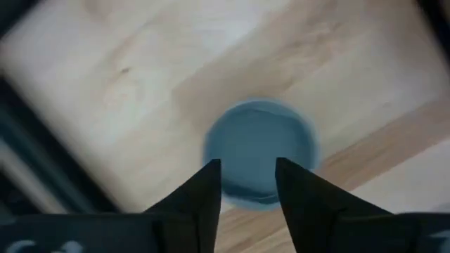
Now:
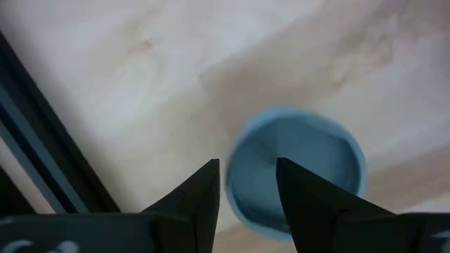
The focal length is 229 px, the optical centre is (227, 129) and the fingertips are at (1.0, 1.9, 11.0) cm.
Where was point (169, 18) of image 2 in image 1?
[141, 47]
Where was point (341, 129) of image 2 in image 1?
[297, 119]
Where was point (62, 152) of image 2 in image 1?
[71, 168]
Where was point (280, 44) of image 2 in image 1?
[237, 54]
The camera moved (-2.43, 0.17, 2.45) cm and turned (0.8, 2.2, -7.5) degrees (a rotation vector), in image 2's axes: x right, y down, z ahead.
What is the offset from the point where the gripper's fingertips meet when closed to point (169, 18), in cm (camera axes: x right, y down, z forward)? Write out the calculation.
Same point in image 1: (141, 47)
Lens distortion: small
With the camera's turn undone = (141, 47) rotated by (-0.8, -2.2, 7.5) degrees = (143, 38)
Disparity in x = 143 − 169 = -26 px
Pixels from centre = 143 − 227 = -84 px
Depth = (focal length × move right − pixels from centre × move ahead) ÷ disparity = (229 × (-2.43) − (-84) × 2.45) ÷ (-26) = (-556.47 − (-205.8)) ÷ (-26) = -350.67 ÷ (-26) = 13.5 cm
Right of the camera = (x − centre x) × depth ÷ focal length = (169 − 227) × 13.5 ÷ 229 = -3.4 cm
Down from the camera = (y − centre y) × depth ÷ focal length = (18 − 129) × 13.5 ÷ 229 = -6.5 cm
Offset = (right, down, depth) − fingertips = (-3.4, -6.5, 13.5) − (1.0, 1.9, 11.0) = (-4.4, -8.4, 2.5) cm
Between the fingers? no
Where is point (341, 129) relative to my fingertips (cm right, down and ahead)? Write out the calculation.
Same point in image 1: (297, 119)
Lens distortion: small
With the camera's turn undone = (297, 119) rotated by (-0.8, -2.2, 7.5) degrees = (288, 131)
Disparity in x = 288 − 341 = -53 px
Pixels from centre = 288 − 227 = 61 px
Depth = (focal length × move right − pixels from centre × move ahead) ÷ disparity = (229 × (-2.43) − 61 × 2.45) ÷ (-53) = (-556.47 − 149.45) ÷ (-53) = -705.92 ÷ (-53) = 13.3 cm
Right of the camera = (x − centre x) × depth ÷ focal length = (341 − 227) × 13.3 ÷ 229 = 6.6 cm
Down from the camera = (y − centre y) × depth ÷ focal length = (129 − 129) × 13.3 ÷ 229 = 0.0 cm
Offset = (right, down, depth) − fingertips = (6.6, 0.0, 13.3) − (1.0, 1.9, 11.0) = (5.6, -1.9, 2.3) cm
Between the fingers? no
